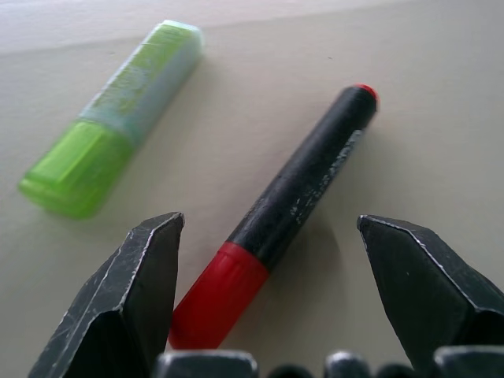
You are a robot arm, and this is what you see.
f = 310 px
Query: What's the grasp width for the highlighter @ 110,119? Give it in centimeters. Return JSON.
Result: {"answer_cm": 2.6}
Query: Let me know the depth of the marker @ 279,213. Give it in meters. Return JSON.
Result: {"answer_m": 0.106}
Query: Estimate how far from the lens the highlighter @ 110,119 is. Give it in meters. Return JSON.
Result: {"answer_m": 0.121}
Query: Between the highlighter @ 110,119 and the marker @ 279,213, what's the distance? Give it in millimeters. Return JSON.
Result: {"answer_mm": 75}
